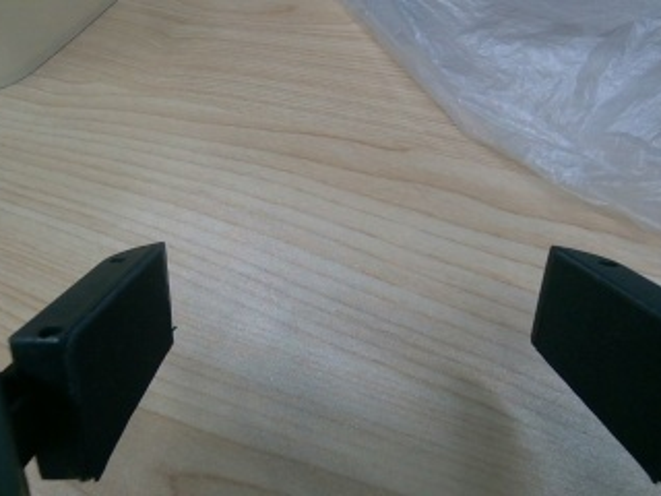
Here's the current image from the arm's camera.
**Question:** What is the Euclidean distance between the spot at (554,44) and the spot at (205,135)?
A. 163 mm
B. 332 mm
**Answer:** A

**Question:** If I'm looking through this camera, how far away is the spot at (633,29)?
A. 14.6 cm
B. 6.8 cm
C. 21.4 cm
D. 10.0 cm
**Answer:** C

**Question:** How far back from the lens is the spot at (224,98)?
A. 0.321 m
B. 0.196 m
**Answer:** B

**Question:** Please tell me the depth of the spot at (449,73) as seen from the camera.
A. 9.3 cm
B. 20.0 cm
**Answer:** B

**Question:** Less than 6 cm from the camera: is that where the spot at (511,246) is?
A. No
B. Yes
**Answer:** A

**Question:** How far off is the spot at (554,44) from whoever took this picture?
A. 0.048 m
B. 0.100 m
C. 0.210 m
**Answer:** C

